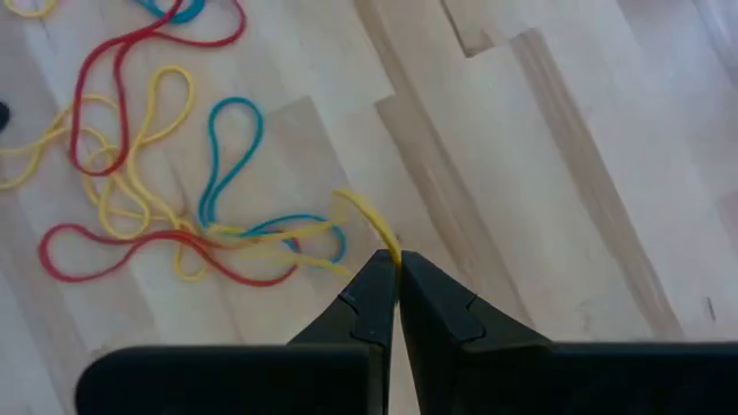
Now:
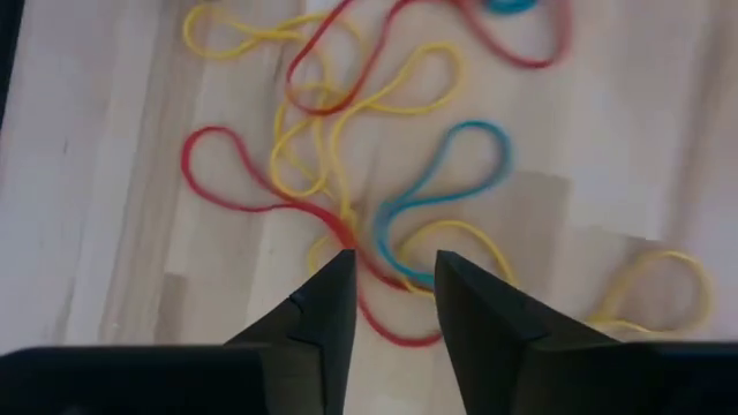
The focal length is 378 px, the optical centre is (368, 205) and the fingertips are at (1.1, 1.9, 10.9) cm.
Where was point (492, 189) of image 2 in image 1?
[264, 138]
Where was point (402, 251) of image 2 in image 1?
[236, 222]
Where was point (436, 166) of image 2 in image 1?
[218, 149]
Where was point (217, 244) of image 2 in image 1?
[110, 307]
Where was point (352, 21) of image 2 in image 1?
[93, 93]
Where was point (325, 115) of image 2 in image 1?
[119, 167]
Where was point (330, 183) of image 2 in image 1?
[154, 210]
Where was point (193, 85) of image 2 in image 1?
[17, 211]
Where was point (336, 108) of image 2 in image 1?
[121, 157]
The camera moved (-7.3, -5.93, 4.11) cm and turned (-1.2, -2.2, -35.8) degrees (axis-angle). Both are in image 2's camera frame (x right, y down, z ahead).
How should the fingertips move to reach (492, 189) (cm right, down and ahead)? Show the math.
Match in image 1: (264, 138)
Lens distortion: small
Without the rotation = (264, 138) rotated by (1.2, 2.2, 35.8) degrees = (339, 87)
Disparity in x = 339 − 492 = -153 px
Pixels from centre = 339 − 368 = -29 px
Depth = (focal length × move right − pixels from centre × move ahead) ÷ disparity = (378 × (-7.3) − (-29) × 4.11) ÷ (-153) = (-2759.4 − (-119.19)) ÷ (-153) = -2640.21 ÷ (-153) = 17.3 cm
Right of the camera = (x − centre x) × depth ÷ focal length = (492 − 368) × 17.3 ÷ 378 = 5.7 cm
Down from the camera = (y − centre y) × depth ÷ focal length = (189 − 205) × 17.3 ÷ 378 = -0.7 cm
From the fingertips = (right, down, depth) − fingertips = (5.7, -0.7, 17.3) − (1.1, 1.9, 10.9) = (4.6, -2.6, 6.4) cm
Would closing now pinch that exact spot? no
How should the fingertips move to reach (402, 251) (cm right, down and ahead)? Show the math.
Match in image 1: (236, 222)
Lens distortion: small
Without the rotation = (236, 222) rotated by (1.2, 2.2, 35.8) degrees = (268, 139)
Disparity in x = 268 − 402 = -134 px
Pixels from centre = 268 − 368 = -100 px
Depth = (focal length × move right − pixels from centre × move ahead) ÷ disparity = (378 × (-7.3) − (-100) × 4.11) ÷ (-134) = (-2759.4 − (-411)) ÷ (-134) = -2348.4 ÷ (-134) = 17.5 cm
Right of the camera = (x − centre x) × depth ÷ focal length = (402 − 368) × 17.5 ÷ 378 = 1.6 cm
Down from the camera = (y − centre y) × depth ÷ focal length = (251 − 205) × 17.5 ÷ 378 = 2.1 cm
From the fingertips = (right, down, depth) − fingertips = (1.6, 2.1, 17.5) − (1.1, 1.9, 10.9) = (0.5, 0.2, 6.6) cm
Would closing now pinch that exact spot? no
